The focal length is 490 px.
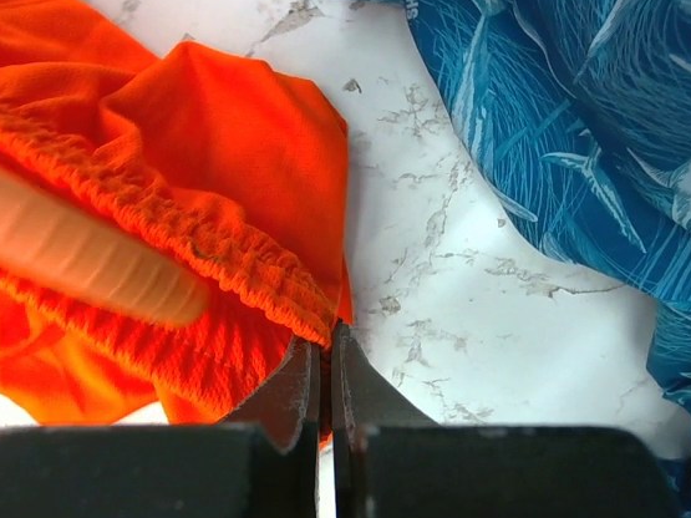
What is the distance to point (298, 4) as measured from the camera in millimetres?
271

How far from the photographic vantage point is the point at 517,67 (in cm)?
22.6

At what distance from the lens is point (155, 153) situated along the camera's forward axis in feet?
0.736

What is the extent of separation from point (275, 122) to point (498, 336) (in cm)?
18.1

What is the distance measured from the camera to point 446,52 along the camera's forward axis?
233 millimetres

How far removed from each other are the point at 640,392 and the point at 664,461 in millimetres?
48

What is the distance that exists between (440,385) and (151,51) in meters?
0.254

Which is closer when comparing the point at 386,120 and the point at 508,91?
the point at 508,91

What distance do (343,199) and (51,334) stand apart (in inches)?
6.76

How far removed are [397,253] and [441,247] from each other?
0.026 meters

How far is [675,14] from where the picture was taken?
0.367 feet

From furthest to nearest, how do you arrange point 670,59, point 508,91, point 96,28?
point 96,28
point 508,91
point 670,59

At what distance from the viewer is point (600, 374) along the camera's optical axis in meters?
0.306

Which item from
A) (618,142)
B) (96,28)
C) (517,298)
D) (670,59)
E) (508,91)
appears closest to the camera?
(670,59)

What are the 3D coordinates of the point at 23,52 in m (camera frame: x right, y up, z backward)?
(-0.149, 0.096, -0.222)

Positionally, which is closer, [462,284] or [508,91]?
[508,91]

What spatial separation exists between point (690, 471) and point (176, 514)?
0.367 meters

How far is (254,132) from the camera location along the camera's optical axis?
9.51 inches

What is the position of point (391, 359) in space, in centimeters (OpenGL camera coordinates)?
(2.8, -6.1, -29.4)

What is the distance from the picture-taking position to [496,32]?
227 mm

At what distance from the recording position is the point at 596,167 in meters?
0.219

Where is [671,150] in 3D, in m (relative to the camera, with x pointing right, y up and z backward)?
(0.101, 0.034, -0.151)
